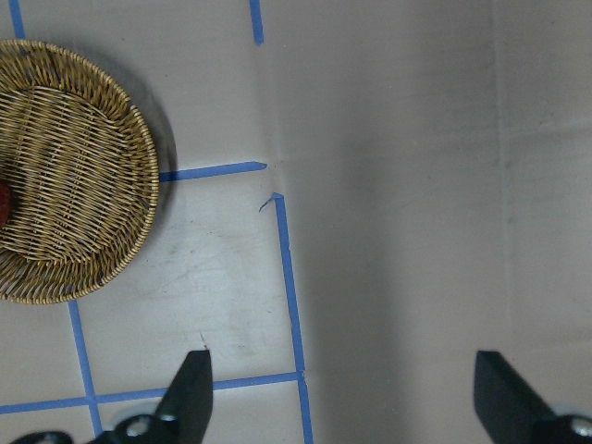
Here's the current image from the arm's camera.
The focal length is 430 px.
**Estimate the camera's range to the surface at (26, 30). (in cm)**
42.3 cm

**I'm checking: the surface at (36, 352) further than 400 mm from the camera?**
Yes

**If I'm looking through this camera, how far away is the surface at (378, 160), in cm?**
44.8 cm

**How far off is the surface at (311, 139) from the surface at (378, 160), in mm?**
73 mm

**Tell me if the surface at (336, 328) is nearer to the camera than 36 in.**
Yes

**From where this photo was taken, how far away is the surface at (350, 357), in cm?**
48.1 cm

